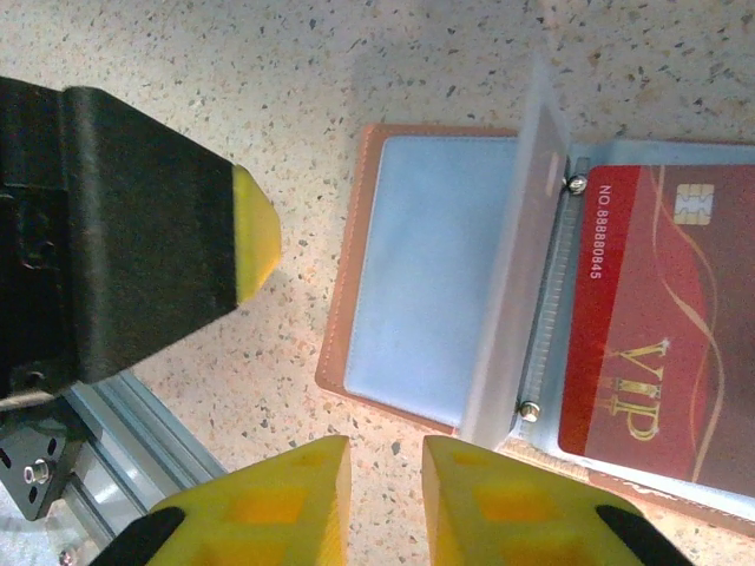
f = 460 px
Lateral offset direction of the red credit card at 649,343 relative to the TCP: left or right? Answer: Right
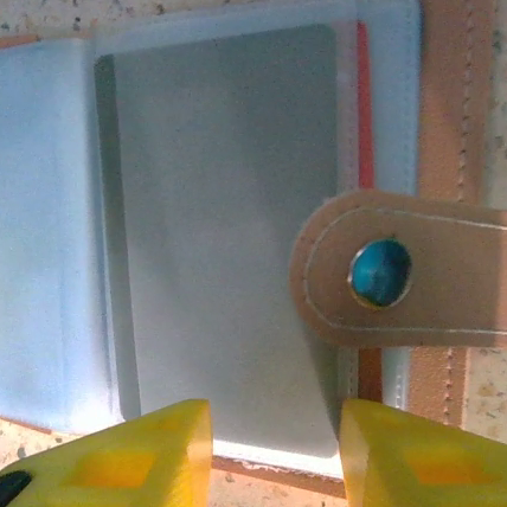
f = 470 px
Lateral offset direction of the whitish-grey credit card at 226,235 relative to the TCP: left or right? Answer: Left
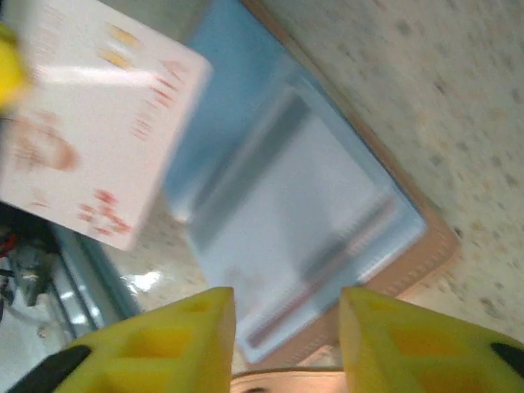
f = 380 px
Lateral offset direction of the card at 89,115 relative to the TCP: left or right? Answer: Left
